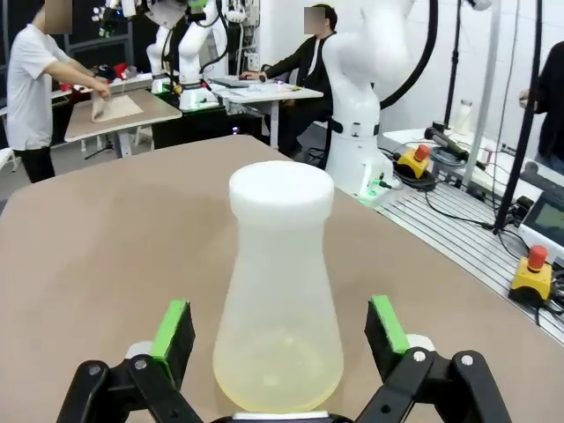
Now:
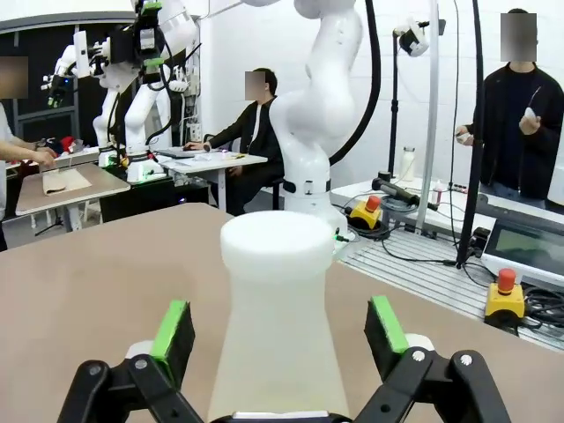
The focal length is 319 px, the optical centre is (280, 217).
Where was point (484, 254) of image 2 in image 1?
[522, 224]
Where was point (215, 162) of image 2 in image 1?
[269, 94]
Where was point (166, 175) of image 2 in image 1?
[219, 104]
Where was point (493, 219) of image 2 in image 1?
[540, 191]
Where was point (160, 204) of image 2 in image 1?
[208, 134]
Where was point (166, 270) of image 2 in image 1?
[204, 200]
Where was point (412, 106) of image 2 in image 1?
[472, 59]
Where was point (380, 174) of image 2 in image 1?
[434, 124]
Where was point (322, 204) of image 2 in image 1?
[368, 148]
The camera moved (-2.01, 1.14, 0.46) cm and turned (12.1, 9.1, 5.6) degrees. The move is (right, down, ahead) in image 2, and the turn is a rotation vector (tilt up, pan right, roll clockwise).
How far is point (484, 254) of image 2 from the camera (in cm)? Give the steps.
In image 1: (522, 224)
Lens distortion: too large to triangulate
Depth ≈ 64.9 cm
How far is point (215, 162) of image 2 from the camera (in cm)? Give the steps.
In image 1: (269, 94)
Lens distortion: too large to triangulate
Depth ≈ 186.6 cm
